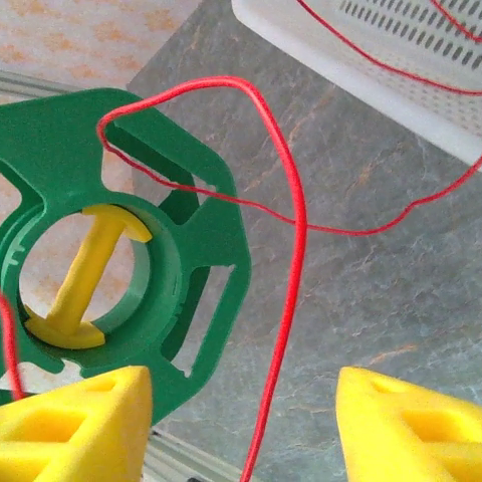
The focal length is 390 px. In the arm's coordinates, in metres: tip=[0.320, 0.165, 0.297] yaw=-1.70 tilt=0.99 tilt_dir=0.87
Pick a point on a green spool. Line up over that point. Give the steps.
Green spool: pixel (40, 141)
Going straight down, the gripper lands: right of the image
Gap right in the image ~ -0.185 m
Gap up in the image ~ 0.096 m
Image right, in the arm's axes = (cos(yaw), sin(yaw)) = (cos(-1.70), sin(-1.70)) = (-0.129, -0.992)
Image up, in the arm's axes = (-sin(yaw), cos(yaw)) = (0.992, -0.129)
Move = gap right * image right + gap up * image up = -0.185 * (-0.129, -0.992) + 0.096 * (0.992, -0.129) = (0.119, 0.171) m
New position = tip + move = (0.320, 0.165) + (0.119, 0.171) = (0.439, 0.336) m
Length of the move = sqrt(0.119**2 + 0.171**2) = 0.208 m
Lined up before moving (within 0.02 m)? 0.208 >= 0.02, so no
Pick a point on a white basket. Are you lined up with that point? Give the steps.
White basket: pixel (406, 34)
Going straight down, the gripper lands: right of the image
Gap right in the image ~ -0.109 m
Gap up in the image ~ 0.221 m
Image right, in the arm's axes = (cos(yaw), sin(yaw)) = (cos(-1.70), sin(-1.70)) = (-0.129, -0.992)
Image up, in the arm's axes = (-sin(yaw), cos(yaw)) = (0.992, -0.129)
Move = gap right * image right + gap up * image up = -0.109 * (-0.129, -0.992) + 0.221 * (0.992, -0.129) = (0.233, 0.080) m
New position = tip + move = (0.320, 0.165) + (0.233, 0.080) = (0.553, 0.245) m
Length of the move = sqrt(0.233**2 + 0.080**2) = 0.246 m
Lined up (within 0.02 m)? 0.246 >= 0.02, so no
